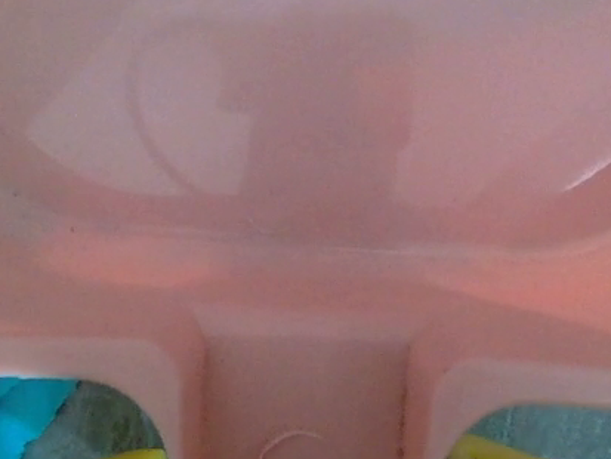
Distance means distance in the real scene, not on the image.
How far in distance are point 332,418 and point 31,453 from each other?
5.4 cm

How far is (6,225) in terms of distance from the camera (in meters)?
0.086

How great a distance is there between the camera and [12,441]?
0.302ft

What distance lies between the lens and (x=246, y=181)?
0.295 feet

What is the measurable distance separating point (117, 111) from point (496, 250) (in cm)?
6.1

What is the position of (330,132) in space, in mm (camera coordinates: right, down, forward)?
(4, -14, 88)

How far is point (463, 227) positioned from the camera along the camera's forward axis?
0.090 m

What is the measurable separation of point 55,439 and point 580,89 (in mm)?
98

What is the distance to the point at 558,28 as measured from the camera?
8.4 centimetres

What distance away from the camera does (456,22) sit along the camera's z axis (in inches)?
3.30

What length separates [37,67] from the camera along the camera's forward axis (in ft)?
0.284

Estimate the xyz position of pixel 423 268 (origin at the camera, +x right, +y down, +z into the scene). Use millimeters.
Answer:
(17, 6, 87)

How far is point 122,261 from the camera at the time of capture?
8.5 cm

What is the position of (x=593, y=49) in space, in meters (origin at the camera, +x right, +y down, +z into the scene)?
(0.041, -0.025, 0.084)

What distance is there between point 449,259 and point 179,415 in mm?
47

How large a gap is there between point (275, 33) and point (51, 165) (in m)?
0.040

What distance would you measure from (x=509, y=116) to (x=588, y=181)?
15 millimetres

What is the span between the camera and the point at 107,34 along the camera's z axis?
8.5 centimetres
